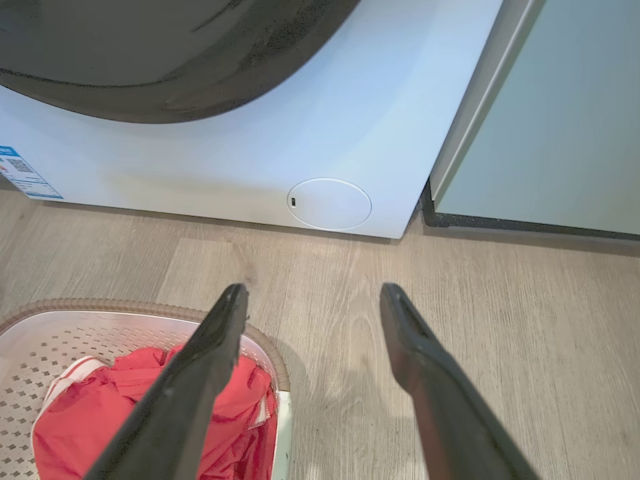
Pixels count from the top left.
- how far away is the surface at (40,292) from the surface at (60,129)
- 10.0 inches
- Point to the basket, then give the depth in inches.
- (85,327), 13.0 inches
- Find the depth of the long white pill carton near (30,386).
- not in this picture
